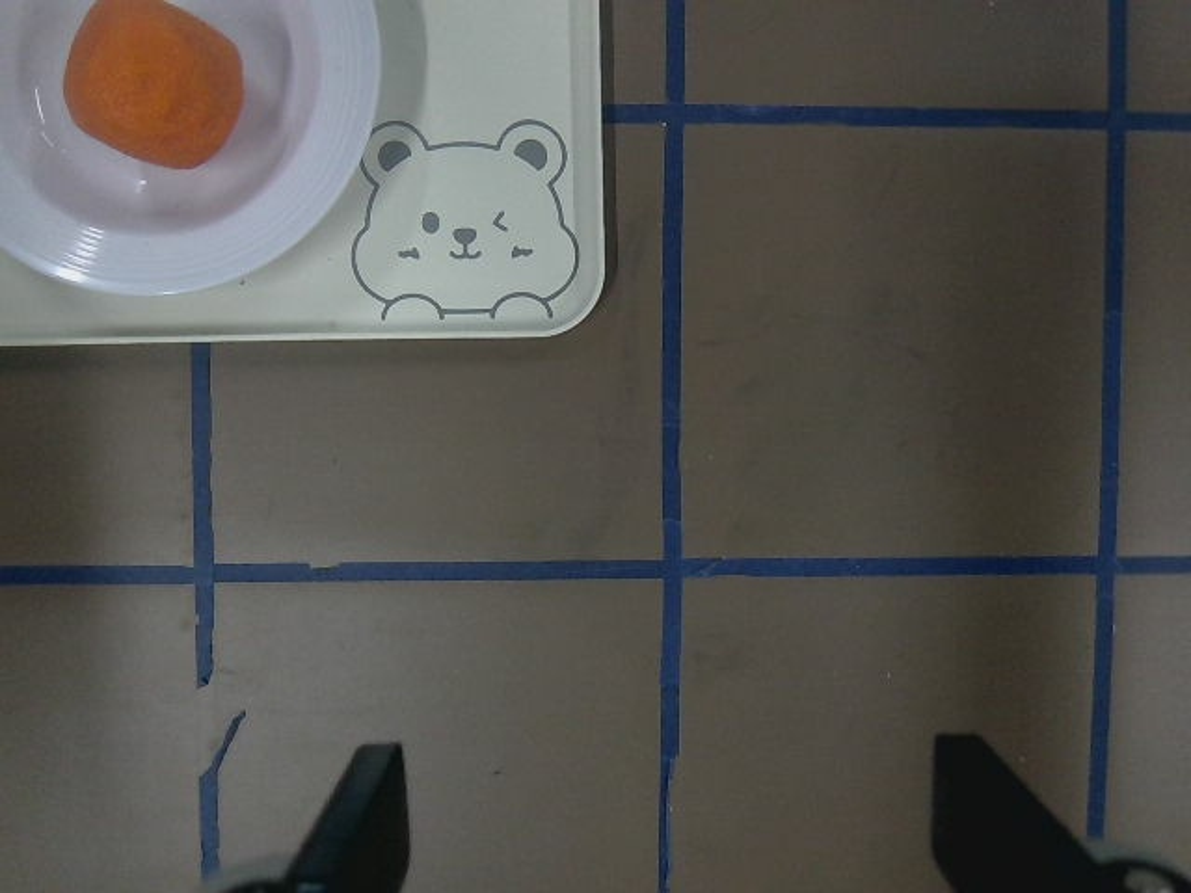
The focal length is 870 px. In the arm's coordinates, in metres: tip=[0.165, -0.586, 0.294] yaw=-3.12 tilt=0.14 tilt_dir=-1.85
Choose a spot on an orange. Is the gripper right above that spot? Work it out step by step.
Orange: pixel (155, 79)
Spot straight below the gripper: (602, 567)
Offset right in the picture ≈ -0.202 m
Offset up in the picture ≈ 0.234 m
Picture right, in the arm's axes = (cos(yaw), sin(yaw)) = (cos(-3.12), sin(-3.12)) = (-1.000, -0.022)
Picture up, in the arm's axes = (-sin(yaw), cos(yaw)) = (0.022, -1.000)
Move = offset right × picture right + offset up × picture up = -0.202 × (-1.000, -0.022) + 0.234 × (0.022, -1.000) = (0.207, -0.230) m
New position = tip + move = (0.165, -0.586) + (0.207, -0.230) = (0.372, -0.816) m
Distance to move = √(0.207² + (-0.230)²) = 0.309 m
Lined up (within 0.02 m)? 0.309 ≥ 0.02, so no
